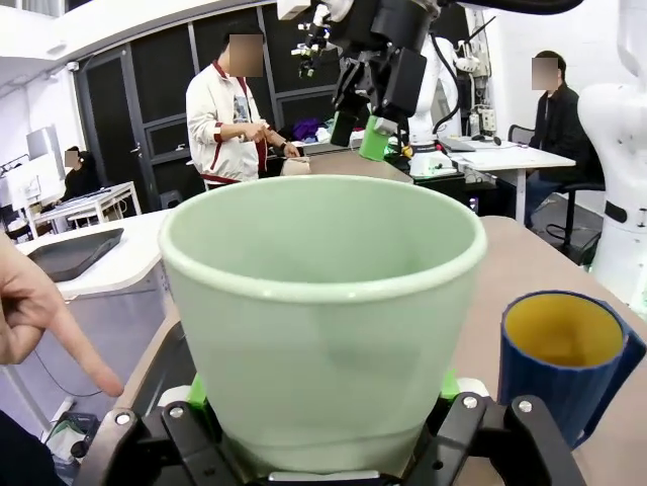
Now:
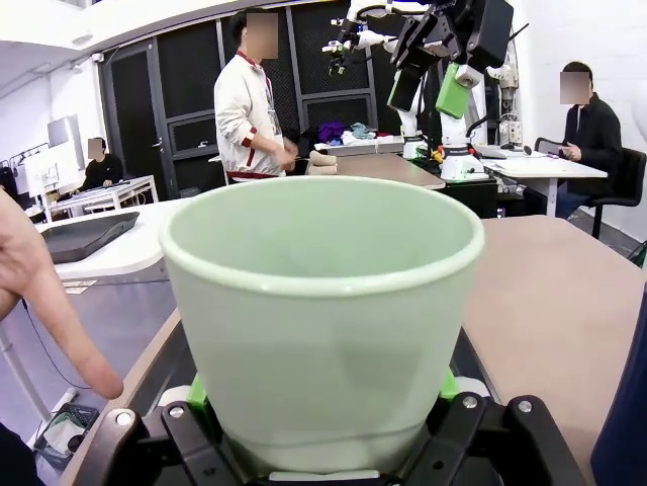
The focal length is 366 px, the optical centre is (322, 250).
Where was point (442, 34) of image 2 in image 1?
[366, 86]
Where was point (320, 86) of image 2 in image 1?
[293, 84]
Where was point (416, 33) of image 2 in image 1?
[349, 80]
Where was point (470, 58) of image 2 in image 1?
[385, 112]
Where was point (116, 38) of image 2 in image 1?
[90, 47]
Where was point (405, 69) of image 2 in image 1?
[344, 109]
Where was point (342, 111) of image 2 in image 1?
[315, 108]
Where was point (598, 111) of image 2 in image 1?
[565, 99]
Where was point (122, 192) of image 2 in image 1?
[104, 201]
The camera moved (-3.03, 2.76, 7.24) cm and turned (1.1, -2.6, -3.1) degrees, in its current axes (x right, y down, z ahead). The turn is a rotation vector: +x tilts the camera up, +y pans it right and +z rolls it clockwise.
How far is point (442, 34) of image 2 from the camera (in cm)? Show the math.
Same point in image 1: (366, 86)
Lens distortion: too large to triangulate
Depth ≈ 24.8 cm
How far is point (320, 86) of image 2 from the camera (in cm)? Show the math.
Same point in image 1: (293, 84)
Lens distortion: too large to triangulate
Depth ≈ 412.5 cm
